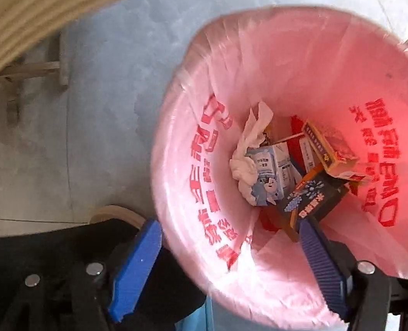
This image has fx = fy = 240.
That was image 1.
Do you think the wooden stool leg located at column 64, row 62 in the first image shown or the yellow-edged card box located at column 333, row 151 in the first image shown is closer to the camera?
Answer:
yellow-edged card box
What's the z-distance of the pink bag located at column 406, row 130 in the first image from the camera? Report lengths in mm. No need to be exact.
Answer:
184
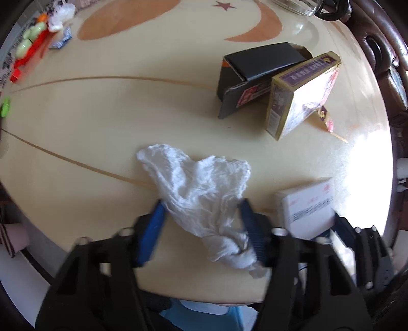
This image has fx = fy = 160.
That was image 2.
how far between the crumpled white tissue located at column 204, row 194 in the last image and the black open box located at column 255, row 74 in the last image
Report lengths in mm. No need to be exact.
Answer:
89
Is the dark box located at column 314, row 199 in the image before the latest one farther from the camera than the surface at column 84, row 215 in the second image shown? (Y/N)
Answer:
Y
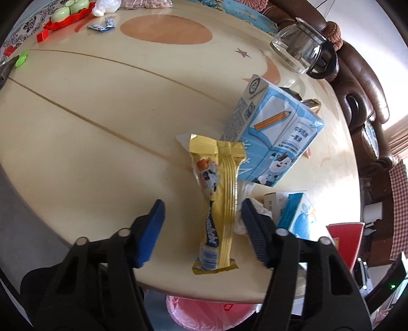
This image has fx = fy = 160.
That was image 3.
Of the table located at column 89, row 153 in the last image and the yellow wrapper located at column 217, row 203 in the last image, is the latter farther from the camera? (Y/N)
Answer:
N
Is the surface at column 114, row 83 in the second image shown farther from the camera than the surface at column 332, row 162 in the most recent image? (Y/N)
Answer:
N
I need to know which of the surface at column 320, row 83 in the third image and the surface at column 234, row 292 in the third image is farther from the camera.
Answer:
surface at column 320, row 83 in the third image
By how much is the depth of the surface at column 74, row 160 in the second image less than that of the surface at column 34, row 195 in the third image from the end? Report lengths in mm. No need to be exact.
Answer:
371
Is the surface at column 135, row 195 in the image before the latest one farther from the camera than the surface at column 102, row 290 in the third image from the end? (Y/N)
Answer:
Y
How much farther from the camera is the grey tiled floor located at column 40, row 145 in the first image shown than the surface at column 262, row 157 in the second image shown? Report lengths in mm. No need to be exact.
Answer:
365
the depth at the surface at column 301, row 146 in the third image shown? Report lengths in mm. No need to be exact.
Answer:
111
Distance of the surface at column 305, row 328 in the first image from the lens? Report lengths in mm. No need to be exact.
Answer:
130
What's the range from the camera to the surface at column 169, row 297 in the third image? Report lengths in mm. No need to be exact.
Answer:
103
